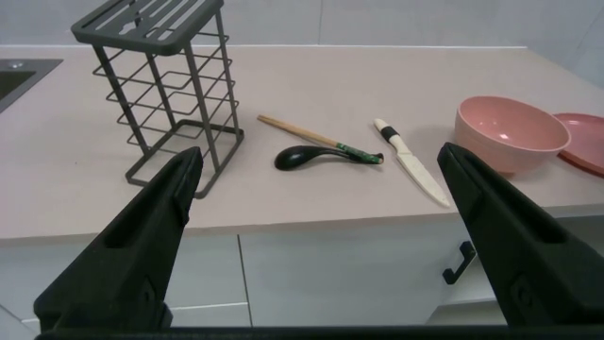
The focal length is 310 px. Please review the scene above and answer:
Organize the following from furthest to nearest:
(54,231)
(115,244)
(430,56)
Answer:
(430,56) → (54,231) → (115,244)

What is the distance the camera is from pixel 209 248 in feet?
1.328

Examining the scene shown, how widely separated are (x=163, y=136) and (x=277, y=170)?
19.0cm

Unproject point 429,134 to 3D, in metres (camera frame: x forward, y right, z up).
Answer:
(0.529, 0.222, 0.067)

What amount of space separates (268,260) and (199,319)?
0.734 feet

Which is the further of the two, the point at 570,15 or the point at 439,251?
the point at 570,15

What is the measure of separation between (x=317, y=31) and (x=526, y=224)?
32.26 inches

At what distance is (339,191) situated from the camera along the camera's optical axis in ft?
1.364

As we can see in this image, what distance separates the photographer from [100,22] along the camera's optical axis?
31.0 centimetres

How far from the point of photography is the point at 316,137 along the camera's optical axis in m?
0.490

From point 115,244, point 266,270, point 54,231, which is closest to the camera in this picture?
point 115,244

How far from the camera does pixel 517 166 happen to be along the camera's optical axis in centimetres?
41.6

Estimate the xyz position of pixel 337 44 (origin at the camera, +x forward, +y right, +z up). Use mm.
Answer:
(839, 100, 351)

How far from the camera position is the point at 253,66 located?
71.5 cm

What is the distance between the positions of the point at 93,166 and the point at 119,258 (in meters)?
0.438

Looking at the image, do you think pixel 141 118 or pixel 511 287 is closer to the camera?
pixel 511 287

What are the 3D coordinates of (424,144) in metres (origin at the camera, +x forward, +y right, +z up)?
(0.506, 0.203, 0.047)

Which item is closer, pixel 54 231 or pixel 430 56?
pixel 54 231

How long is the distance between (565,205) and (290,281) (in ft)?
1.332

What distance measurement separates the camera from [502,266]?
3.55 inches

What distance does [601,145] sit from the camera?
1.754ft

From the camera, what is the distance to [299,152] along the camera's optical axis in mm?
439

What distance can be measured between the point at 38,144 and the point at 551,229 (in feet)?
1.996
